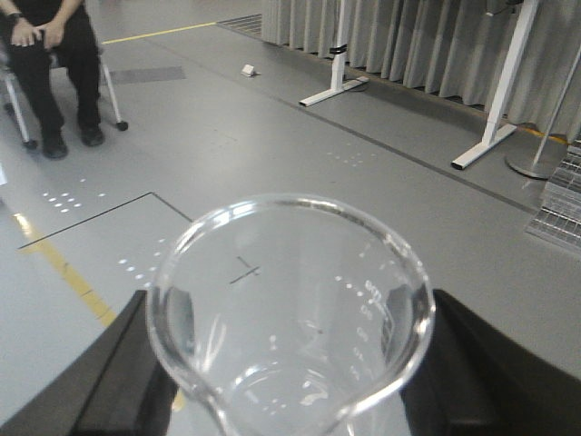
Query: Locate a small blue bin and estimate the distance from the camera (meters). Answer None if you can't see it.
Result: None
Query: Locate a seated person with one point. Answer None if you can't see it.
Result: (50, 54)
